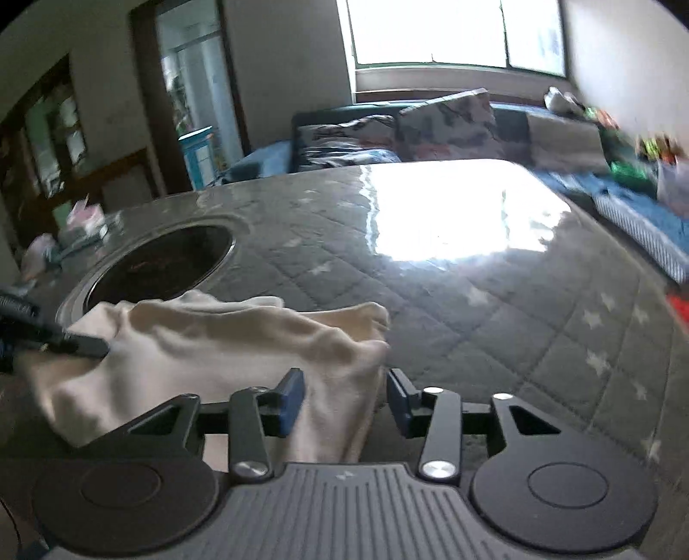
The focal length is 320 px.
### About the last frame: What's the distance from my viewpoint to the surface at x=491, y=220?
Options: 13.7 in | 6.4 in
13.7 in

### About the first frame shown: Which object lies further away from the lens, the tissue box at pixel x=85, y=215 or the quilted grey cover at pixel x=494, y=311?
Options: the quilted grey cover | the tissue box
the tissue box

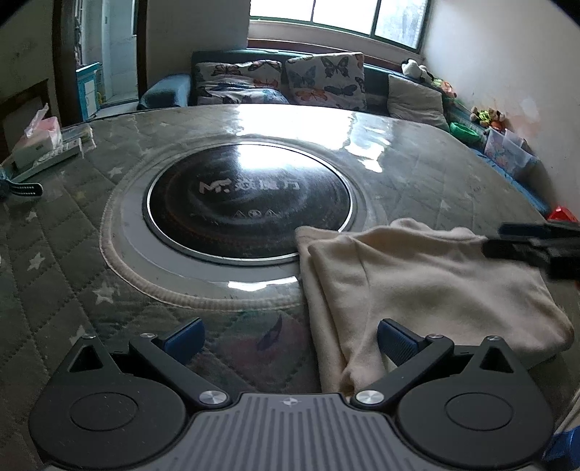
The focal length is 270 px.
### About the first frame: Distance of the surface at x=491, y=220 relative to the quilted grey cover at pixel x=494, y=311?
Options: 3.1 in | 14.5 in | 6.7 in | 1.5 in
6.7 in

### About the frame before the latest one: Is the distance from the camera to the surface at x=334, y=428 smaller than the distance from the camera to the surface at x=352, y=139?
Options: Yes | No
Yes

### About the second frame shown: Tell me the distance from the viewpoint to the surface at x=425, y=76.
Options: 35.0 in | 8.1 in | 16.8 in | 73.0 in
73.0 in

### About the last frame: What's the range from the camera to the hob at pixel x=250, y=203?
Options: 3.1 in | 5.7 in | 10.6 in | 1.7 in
10.6 in

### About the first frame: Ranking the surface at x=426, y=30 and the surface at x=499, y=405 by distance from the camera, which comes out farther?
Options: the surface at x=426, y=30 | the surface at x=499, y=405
the surface at x=426, y=30

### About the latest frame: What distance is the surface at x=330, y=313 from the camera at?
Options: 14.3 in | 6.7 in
6.7 in

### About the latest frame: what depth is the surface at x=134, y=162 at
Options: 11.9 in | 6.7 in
11.9 in

